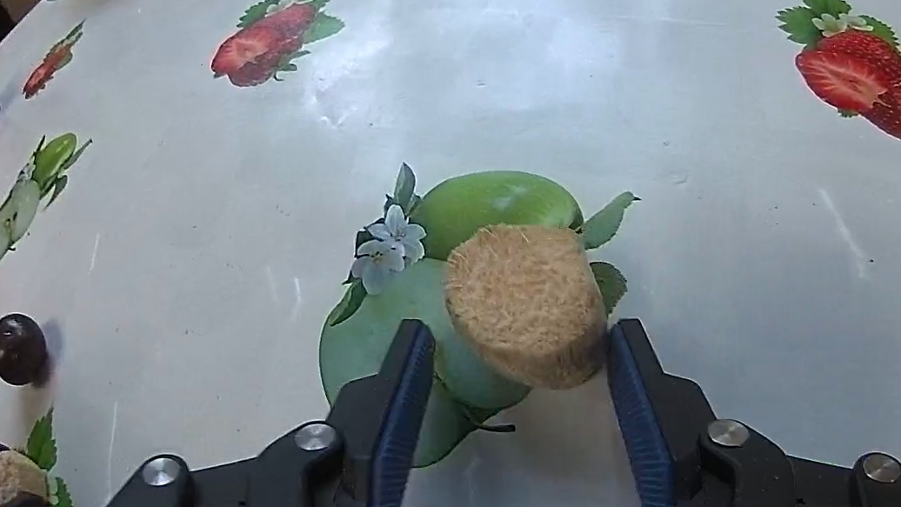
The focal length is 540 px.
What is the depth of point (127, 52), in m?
0.267
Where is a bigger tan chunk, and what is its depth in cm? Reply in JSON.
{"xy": [527, 318], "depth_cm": 10.6}
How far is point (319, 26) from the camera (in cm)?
23.0
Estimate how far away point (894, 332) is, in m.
0.115
